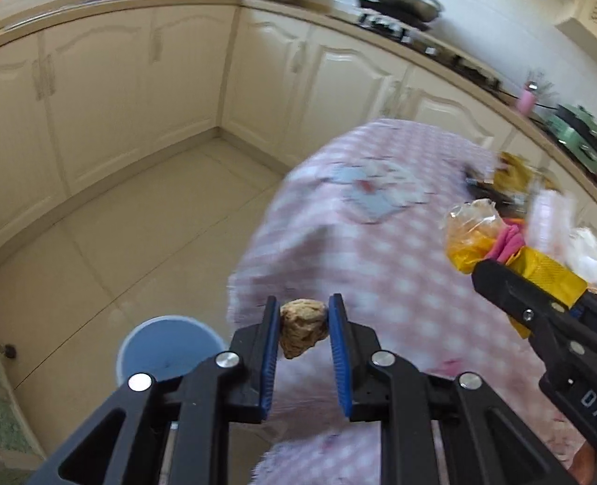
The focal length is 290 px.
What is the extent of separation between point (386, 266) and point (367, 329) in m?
0.103

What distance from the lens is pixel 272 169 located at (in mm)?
1401

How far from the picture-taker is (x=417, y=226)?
231 millimetres

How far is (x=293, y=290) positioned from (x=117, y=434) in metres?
0.259

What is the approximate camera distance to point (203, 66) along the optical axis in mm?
1047

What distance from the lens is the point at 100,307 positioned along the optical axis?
0.750m

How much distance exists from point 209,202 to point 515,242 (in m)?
1.162

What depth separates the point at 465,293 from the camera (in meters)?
0.193

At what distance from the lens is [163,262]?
926mm

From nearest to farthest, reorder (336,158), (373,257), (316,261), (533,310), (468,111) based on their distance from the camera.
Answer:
(533,310) → (373,257) → (316,261) → (336,158) → (468,111)

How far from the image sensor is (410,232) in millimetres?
223

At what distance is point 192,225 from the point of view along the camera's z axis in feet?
3.489

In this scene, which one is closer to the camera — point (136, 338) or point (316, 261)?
point (316, 261)

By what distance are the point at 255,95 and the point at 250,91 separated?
0.037 meters

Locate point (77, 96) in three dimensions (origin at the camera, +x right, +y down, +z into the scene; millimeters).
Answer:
(-743, -477, 652)

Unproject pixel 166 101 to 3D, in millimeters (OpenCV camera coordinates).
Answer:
(-562, -589, 1022)

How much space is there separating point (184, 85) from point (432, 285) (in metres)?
1.255

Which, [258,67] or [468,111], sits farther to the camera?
[258,67]

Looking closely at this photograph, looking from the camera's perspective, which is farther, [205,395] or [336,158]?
[336,158]

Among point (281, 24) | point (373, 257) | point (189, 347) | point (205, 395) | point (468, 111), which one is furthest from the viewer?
point (281, 24)

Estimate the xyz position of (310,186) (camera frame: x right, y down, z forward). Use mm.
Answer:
(12, -53, 270)

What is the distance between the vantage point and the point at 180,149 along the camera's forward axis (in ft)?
4.228

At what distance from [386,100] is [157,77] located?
2.887 ft
